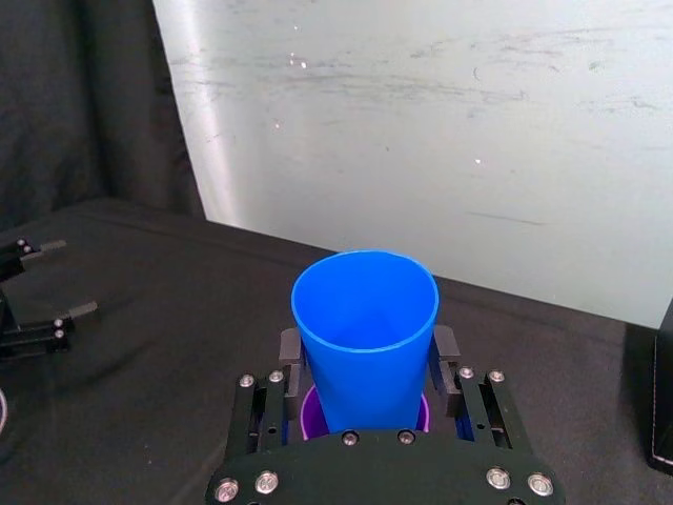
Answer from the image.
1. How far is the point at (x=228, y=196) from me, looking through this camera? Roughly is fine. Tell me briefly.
Its depth is about 101 centimetres.
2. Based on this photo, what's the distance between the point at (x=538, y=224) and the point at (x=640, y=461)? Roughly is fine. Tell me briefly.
Around 42 centimetres.
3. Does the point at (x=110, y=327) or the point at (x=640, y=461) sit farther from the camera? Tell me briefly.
The point at (x=110, y=327) is the farther one.
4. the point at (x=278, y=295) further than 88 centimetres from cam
Nope.
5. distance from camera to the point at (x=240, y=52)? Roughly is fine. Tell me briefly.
I'd say 79 centimetres.
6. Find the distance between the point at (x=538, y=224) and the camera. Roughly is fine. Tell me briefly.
Roughly 63 centimetres from the viewpoint.
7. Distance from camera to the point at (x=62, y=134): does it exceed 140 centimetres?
Nope.
